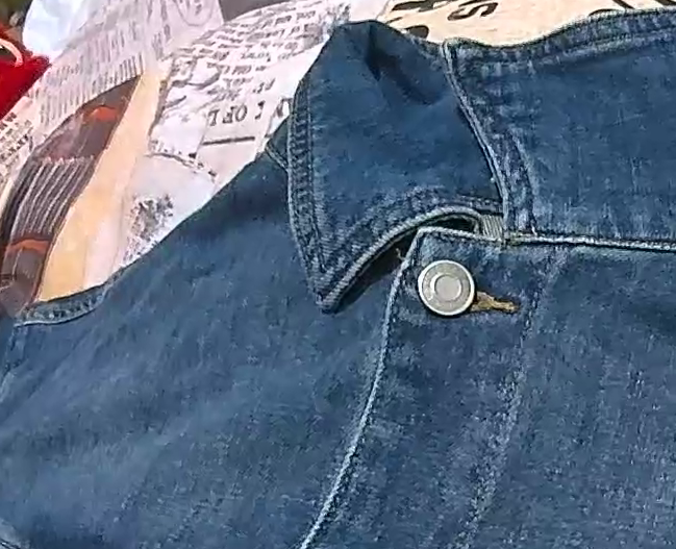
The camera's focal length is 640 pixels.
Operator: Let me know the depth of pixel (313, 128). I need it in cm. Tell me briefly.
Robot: Looks like 22.5 cm.
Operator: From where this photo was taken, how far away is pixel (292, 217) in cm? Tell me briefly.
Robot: About 21.7 cm.
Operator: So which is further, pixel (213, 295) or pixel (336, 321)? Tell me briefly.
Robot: Probably pixel (213, 295).
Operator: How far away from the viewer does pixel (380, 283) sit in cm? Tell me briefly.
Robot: Approximately 19.7 cm.
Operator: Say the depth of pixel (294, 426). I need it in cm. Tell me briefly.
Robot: Close to 18.7 cm.
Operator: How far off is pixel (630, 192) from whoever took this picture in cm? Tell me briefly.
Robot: 17.4 cm or so.
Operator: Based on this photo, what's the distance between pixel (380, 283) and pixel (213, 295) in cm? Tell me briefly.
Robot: Best guess: 7.2 cm.
